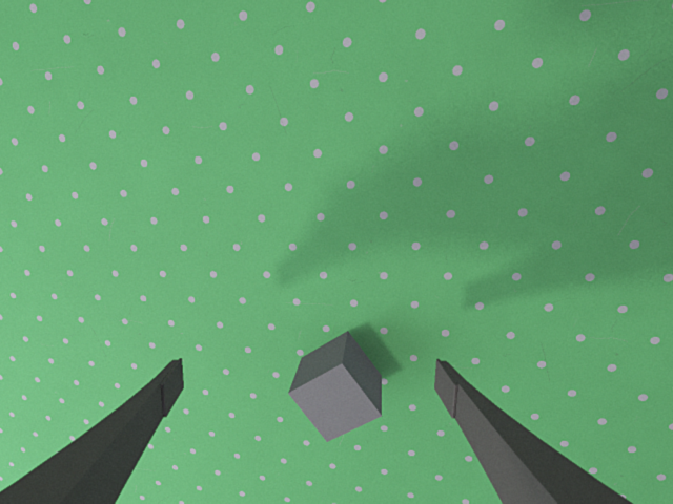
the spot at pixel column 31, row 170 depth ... 21 centimetres
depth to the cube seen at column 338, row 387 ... 18 centimetres
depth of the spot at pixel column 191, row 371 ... 23 centimetres
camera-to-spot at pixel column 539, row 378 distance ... 21 centimetres
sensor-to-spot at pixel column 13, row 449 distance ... 27 centimetres
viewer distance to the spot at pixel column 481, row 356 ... 21 centimetres
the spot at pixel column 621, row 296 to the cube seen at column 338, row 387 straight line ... 14 centimetres
